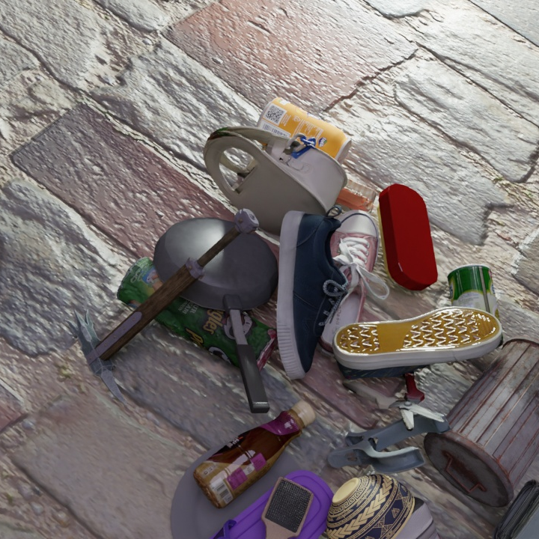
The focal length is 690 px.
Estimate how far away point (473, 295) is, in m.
0.987
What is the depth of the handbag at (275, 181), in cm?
98.7
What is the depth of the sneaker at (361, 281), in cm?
99.9
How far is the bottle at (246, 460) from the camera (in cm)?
86.5
